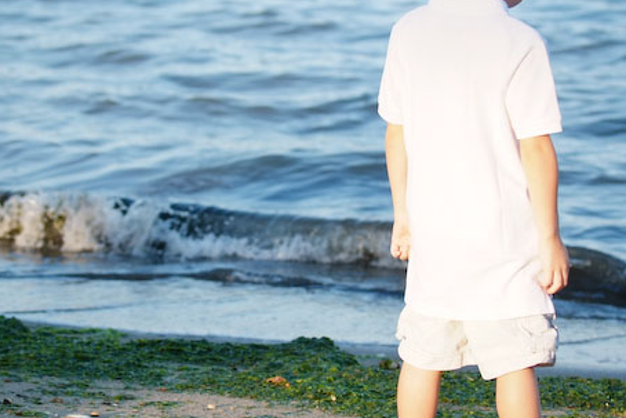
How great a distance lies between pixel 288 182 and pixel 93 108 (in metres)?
4.63

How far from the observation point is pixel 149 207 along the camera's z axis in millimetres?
16144

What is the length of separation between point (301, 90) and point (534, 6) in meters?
5.61

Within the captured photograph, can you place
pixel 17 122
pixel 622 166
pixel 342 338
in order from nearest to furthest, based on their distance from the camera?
pixel 342 338 < pixel 622 166 < pixel 17 122

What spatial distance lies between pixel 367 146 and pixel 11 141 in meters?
3.30

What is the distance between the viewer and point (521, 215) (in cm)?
529

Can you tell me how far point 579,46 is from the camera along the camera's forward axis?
2362 cm

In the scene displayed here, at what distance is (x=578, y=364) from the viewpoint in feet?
31.4

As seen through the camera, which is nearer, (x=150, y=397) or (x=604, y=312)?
(x=150, y=397)

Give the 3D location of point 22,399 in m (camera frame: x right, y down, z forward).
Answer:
(-0.95, 0.62, 7.18)

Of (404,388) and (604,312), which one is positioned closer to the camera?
(404,388)

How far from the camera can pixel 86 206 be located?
1631 centimetres

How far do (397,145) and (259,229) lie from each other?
9.96 metres

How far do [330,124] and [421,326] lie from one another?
14838mm

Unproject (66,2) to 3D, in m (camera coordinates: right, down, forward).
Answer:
(-3.32, -2.79, 29.74)

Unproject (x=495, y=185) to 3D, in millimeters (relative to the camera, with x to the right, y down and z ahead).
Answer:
(438, -56, 5298)

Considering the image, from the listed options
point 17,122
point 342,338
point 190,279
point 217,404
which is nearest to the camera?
point 217,404

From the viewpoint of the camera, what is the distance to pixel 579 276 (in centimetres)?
1337

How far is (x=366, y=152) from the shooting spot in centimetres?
1863

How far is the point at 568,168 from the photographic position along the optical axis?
56.3 feet

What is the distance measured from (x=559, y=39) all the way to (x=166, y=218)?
9117 mm

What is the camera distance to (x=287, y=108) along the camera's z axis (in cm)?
2115

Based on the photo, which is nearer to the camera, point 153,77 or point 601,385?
point 601,385
